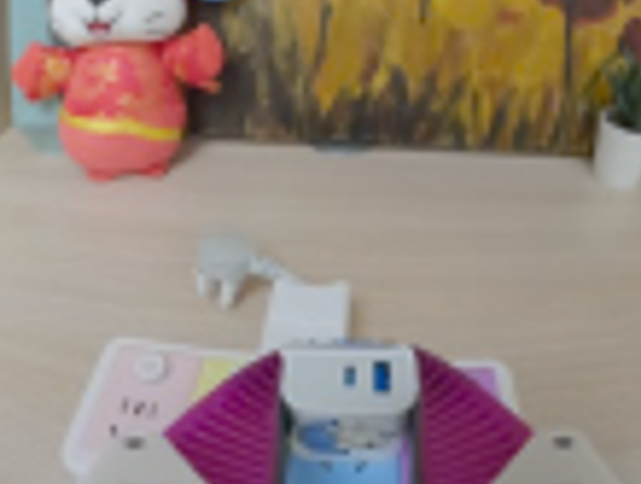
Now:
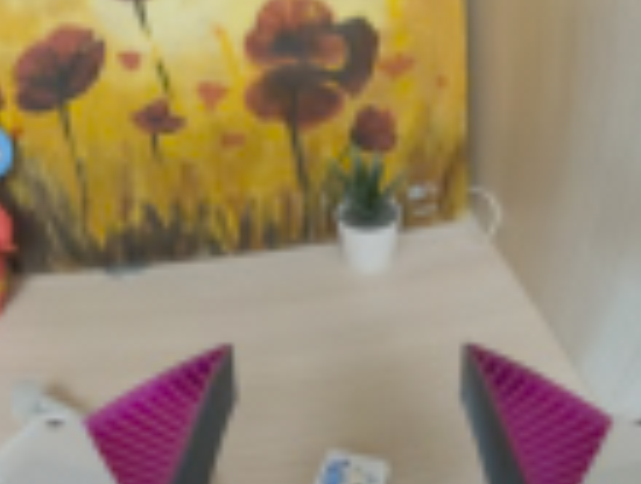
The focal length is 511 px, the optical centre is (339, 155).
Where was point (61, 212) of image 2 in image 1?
[283, 62]
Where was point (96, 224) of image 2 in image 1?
[325, 83]
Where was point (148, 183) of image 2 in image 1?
[405, 45]
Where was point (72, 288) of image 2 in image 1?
[271, 158]
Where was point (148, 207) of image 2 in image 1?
[396, 73]
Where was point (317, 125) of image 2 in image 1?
[591, 22]
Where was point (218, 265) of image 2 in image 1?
[454, 159]
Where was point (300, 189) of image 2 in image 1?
[562, 87]
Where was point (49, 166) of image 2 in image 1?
[285, 4]
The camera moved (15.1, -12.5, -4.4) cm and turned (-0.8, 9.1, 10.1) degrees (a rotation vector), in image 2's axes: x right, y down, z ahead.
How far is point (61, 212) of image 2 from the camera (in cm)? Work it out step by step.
Match in image 1: (283, 62)
Lens distortion: too large to triangulate
Estimated depth ≈ 45.3 cm
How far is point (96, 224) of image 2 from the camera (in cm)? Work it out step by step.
Match in image 1: (325, 83)
Lens distortion: too large to triangulate
Estimated depth ≈ 46.3 cm
